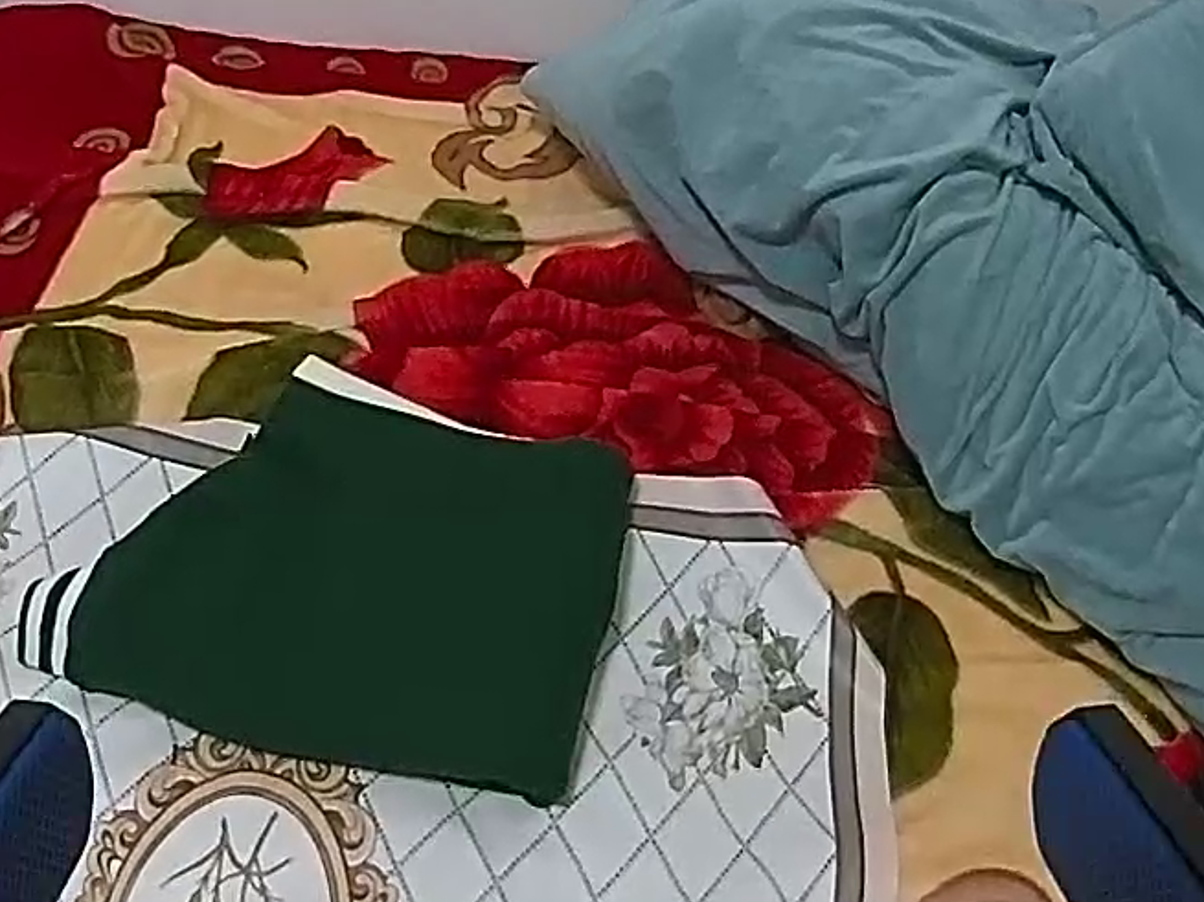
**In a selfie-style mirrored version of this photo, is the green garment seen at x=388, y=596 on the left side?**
no

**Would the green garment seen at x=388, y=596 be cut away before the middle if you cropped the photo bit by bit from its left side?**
yes

